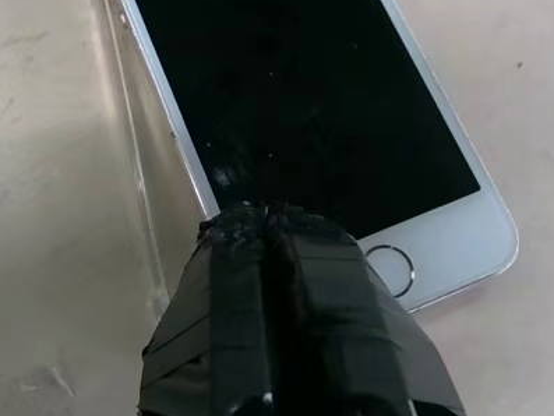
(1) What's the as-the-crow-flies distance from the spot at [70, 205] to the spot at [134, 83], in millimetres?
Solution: 31 mm
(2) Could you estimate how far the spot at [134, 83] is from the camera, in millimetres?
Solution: 119 mm
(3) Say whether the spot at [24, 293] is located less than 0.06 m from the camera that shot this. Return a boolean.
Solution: false
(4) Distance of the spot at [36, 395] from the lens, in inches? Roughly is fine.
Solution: 4 in
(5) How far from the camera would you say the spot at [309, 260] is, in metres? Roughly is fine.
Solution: 0.07 m
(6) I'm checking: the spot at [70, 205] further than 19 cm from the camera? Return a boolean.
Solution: false
